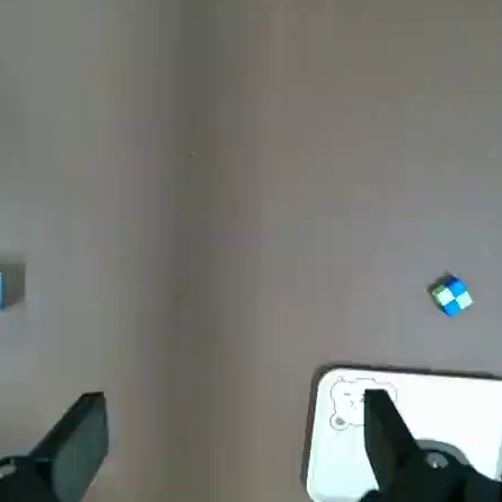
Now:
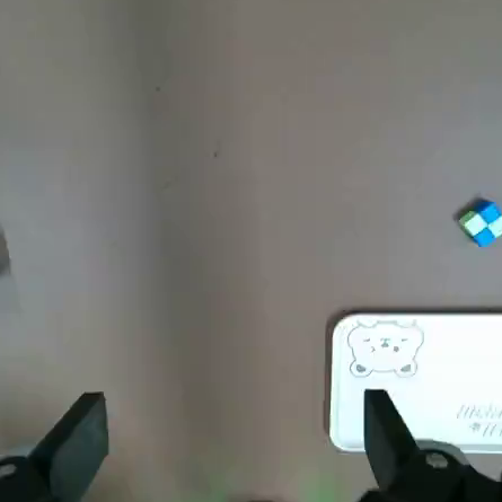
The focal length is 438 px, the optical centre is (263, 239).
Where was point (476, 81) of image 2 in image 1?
[449, 181]
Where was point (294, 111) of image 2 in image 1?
[304, 187]
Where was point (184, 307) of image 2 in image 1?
[184, 350]
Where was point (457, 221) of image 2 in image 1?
[430, 293]
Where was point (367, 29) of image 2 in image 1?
[367, 132]
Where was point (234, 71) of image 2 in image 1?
[257, 150]
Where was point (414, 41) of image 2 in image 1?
[403, 145]
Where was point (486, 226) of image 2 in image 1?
[454, 298]
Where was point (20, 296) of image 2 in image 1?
[28, 327]
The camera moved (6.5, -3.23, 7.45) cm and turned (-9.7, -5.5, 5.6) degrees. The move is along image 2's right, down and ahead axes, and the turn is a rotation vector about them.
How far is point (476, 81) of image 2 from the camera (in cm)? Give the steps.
Same point in image 1: (449, 181)
Lens distortion: small
Without the rotation = (449, 181) rotated by (9.7, 5.5, -5.6) degrees = (499, 76)
Parallax in x = 499 − 476 = 23 px
Pixels from centre = 499 − 263 = 236 px
Depth = (focal length × move right − pixels from centre × move ahead) / parallax = (438 × 6.5 − 236 × 7.45) / 23 = (2847 − 1758.2) / 23 = 1088.8 / 23 = 47.3 cm
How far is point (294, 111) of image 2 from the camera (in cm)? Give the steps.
Same point in image 1: (304, 187)
Lens distortion: small
Without the rotation = (304, 187) rotated by (9.7, 5.5, -5.6) degrees = (340, 102)
Parallax in x = 340 − 294 = 46 px
Pixels from centre = 340 − 263 = 77 px
Depth = (focal length × move right − pixels from centre × move ahead) / parallax = (438 × 6.5 − 77 × 7.45) / 46 = (2847 − 573.65) / 46 = 2273.35 / 46 = 49.4 cm
